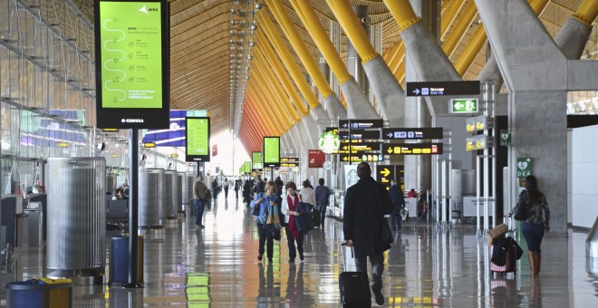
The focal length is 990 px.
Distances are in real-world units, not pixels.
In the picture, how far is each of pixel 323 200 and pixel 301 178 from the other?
43959 millimetres

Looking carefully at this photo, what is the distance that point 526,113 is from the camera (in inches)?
980

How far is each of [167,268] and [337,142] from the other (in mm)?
18925

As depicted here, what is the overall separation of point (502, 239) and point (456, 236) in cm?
1115

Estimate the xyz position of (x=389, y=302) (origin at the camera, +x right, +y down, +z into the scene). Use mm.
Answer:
(1012, 1662, 11141)

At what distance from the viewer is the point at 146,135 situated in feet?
123

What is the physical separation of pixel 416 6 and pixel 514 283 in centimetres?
2355

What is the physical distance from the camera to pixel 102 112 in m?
12.4

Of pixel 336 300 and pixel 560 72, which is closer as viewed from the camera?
pixel 336 300

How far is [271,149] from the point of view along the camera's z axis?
53938 mm

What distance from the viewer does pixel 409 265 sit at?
1608 cm

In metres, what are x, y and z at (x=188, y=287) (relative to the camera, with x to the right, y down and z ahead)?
(-1.40, 1.70, 12.66)

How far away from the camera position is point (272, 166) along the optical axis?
5516 cm

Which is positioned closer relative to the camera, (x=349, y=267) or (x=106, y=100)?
(x=106, y=100)

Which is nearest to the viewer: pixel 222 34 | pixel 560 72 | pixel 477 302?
pixel 477 302

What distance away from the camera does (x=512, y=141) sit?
82.4 feet

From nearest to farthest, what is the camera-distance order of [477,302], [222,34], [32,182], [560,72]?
1. [477,302]
2. [560,72]
3. [32,182]
4. [222,34]

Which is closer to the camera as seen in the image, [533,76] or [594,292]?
[594,292]

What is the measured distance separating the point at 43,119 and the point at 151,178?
4369 millimetres

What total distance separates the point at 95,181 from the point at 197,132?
68.9 ft

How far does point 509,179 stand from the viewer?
25.1m

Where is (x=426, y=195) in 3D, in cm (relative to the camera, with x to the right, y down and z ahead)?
(466, 151, 3638)

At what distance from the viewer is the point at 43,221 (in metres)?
22.3
